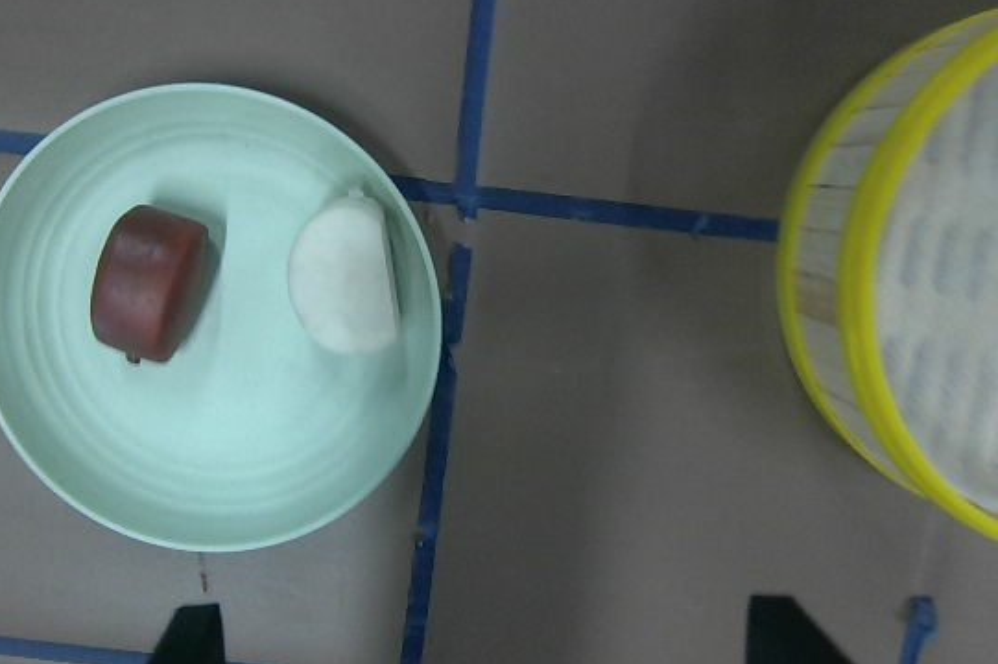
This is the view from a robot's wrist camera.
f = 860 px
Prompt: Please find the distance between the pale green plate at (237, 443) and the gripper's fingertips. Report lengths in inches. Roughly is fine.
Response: Close to 10 in.

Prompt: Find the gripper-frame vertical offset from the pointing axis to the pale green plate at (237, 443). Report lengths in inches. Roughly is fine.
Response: It's 1 in down.

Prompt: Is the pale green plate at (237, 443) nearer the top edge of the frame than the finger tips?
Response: Yes.

